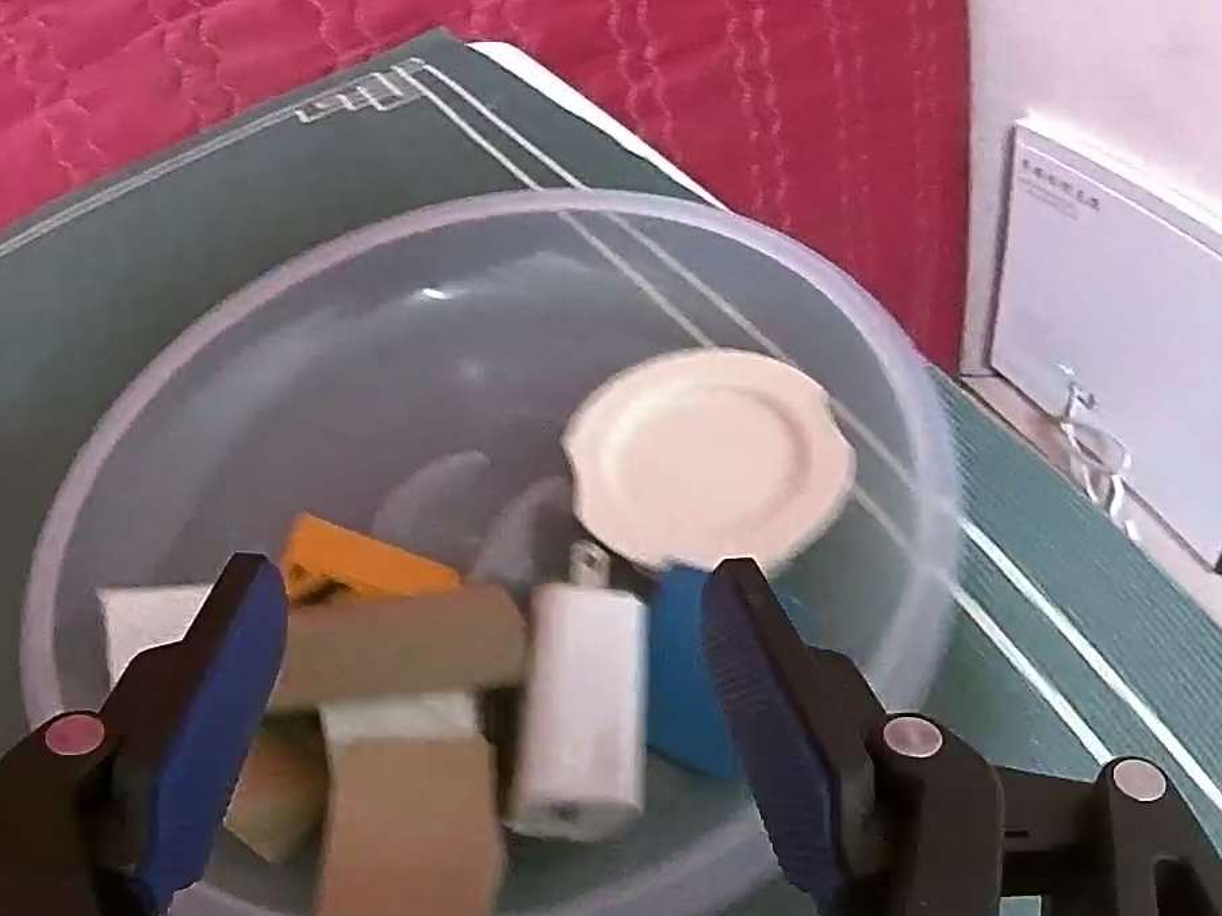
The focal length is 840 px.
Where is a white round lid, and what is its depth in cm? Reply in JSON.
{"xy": [700, 459], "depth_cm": 18.7}
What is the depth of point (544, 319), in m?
0.263
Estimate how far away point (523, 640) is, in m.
0.152
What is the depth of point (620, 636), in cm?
14.9
